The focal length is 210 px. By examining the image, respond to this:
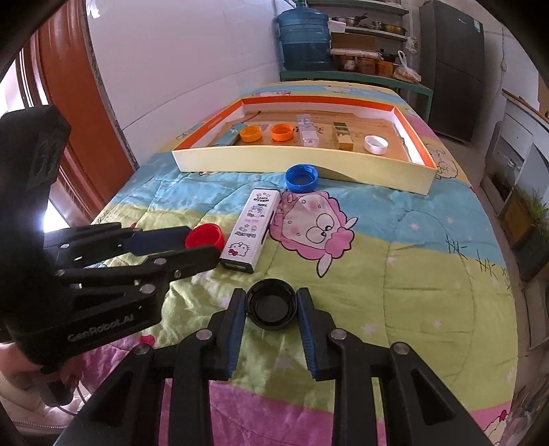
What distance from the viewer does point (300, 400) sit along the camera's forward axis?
89mm

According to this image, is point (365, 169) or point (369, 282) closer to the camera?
point (369, 282)

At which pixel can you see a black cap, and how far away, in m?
(270, 305), 0.120 m

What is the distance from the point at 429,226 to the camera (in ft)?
0.489

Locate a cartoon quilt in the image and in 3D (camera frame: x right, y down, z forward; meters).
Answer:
(394, 274), at (0.085, 0.024, 0.128)

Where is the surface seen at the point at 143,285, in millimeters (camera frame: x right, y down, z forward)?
(-59, 21, 82)

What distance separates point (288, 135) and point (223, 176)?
102mm

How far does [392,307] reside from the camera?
0.114 m

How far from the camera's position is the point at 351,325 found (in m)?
0.112

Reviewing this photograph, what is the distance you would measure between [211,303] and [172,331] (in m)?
0.035

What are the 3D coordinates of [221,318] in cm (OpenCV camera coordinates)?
(-2.3, 3.6, 9.1)

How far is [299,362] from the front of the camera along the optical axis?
103mm

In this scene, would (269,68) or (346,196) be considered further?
(269,68)

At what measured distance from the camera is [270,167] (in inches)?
8.24

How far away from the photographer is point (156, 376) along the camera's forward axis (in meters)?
0.061

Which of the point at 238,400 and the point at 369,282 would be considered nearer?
the point at 238,400

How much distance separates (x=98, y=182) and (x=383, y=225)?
368 mm

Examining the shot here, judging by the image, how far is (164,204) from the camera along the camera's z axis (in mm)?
209

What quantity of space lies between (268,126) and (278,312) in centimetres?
27.7
